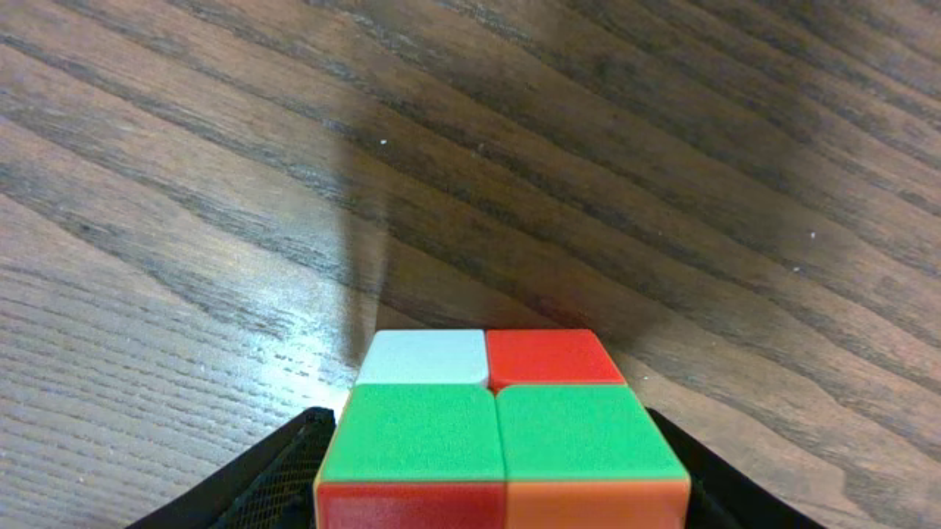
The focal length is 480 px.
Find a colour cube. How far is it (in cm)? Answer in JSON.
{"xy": [497, 435], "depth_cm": 7.1}
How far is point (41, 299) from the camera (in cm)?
10.4
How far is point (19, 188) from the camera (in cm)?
9.7
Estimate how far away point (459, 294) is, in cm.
10.6
